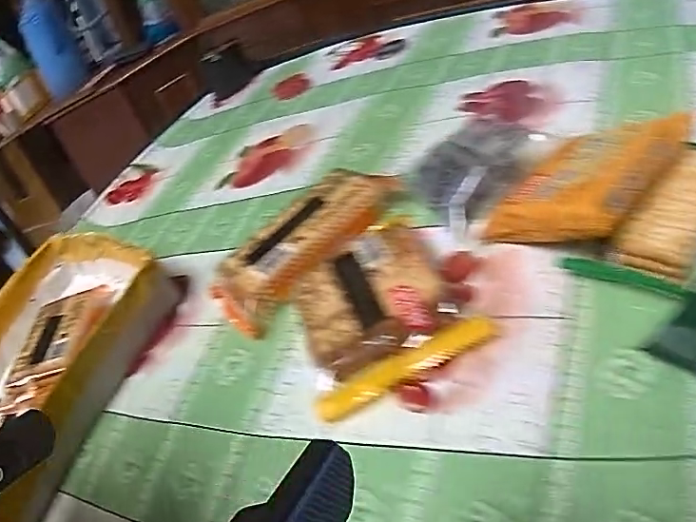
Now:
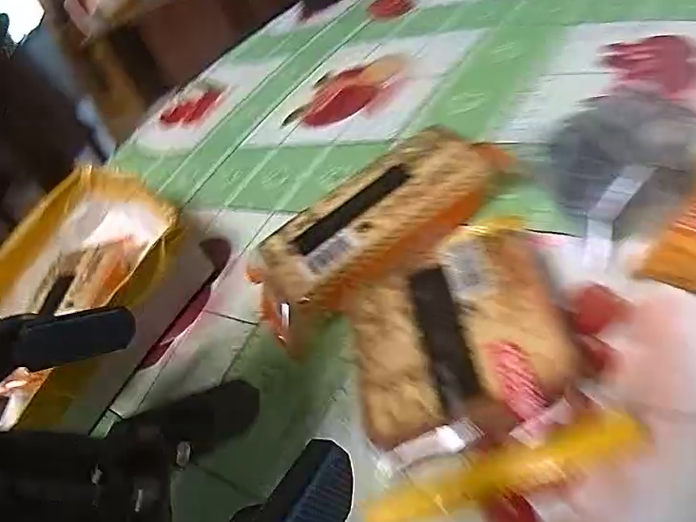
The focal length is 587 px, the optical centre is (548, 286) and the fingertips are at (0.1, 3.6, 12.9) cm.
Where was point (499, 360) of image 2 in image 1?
[396, 296]
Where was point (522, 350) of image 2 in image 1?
[411, 288]
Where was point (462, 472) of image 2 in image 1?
[378, 369]
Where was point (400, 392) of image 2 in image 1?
[334, 327]
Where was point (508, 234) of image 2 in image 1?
[397, 226]
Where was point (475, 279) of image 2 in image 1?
[376, 254]
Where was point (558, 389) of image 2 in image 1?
[437, 305]
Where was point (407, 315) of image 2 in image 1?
[333, 283]
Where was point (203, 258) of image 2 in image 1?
[171, 288]
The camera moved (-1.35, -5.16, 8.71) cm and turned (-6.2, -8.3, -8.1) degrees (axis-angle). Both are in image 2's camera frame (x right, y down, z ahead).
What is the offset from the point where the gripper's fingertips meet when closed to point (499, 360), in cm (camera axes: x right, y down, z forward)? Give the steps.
In image 1: (396, 296)
Lens distortion: small
Without the rotation = (396, 296) rotated by (6.2, 8.3, 8.1) degrees = (488, 218)
Shift in y = 218 - 360 = -142 px
Pixels from centre = 218 - 286 = -68 px
Depth = (focal length · move down - pixels from centre · move ahead) / shift = (587 · (-5.16) - (-68) · 8.71) / (-142) = (-3028.92 - (-592.28)) / (-142) = -2436.64 / (-142) = 17.2 cm
Right of the camera = (x - centre x) · depth / focal length = (499 - 548) · 17.2 / 587 = -1.4 cm
Down from the camera = (y - centre y) · depth / focal length = (360 - 286) · 17.2 / 587 = 2.2 cm
Offset = (right, down, depth) - fingertips = (-1.4, 2.2, 17.2) - (0.1, 3.6, 12.9) = (-1.5, -1.4, 4.3) cm
Would the fingertips close on that exact spot? no
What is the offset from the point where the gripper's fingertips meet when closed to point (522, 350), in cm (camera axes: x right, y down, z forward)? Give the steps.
In image 1: (411, 288)
Lens distortion: small
Without the rotation = (411, 288) rotated by (6.2, 8.3, 8.1) degrees = (503, 212)
Shift in y = 212 - 350 = -138 px
Pixels from centre = 212 - 286 = -74 px
Depth = (focal length · move down - pixels from centre · move ahead) / shift = (587 · (-5.16) - (-74) · 8.71) / (-138) = (-3028.92 - (-644.54)) / (-138) = -2384.38 / (-138) = 17.3 cm
Right of the camera = (x - centre x) · depth / focal length = (522 - 548) · 17.3 / 587 = -0.8 cm
Down from the camera = (y - centre y) · depth / focal length = (350 - 286) · 17.3 / 587 = 1.9 cm
Offset = (right, down, depth) - fingertips = (-0.8, 1.9, 17.3) - (0.1, 3.6, 12.9) = (-0.9, -1.7, 4.4) cm
Would the fingertips close on that exact spot? no
